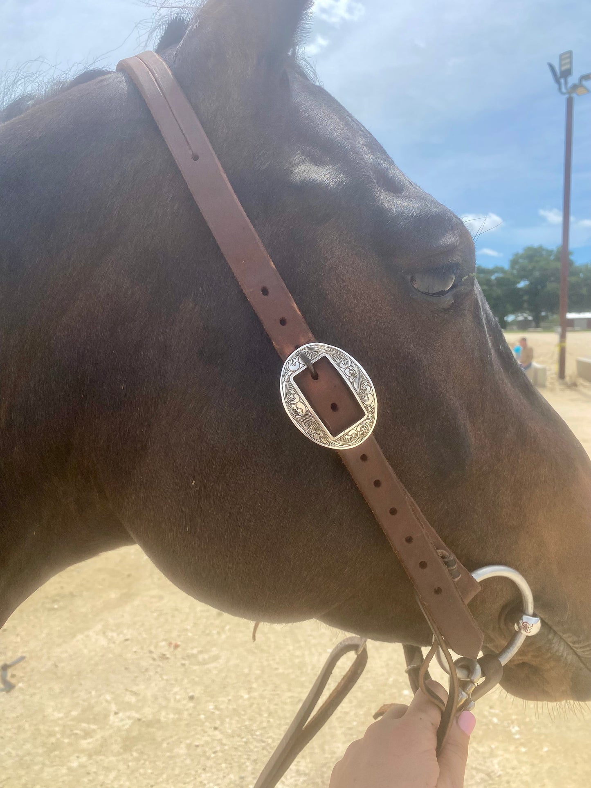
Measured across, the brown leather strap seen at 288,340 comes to 21 mm.
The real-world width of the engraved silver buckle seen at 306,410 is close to 58 mm.
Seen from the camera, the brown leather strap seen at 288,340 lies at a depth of 441 mm.
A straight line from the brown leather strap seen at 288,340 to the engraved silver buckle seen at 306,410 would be 48 mm long.
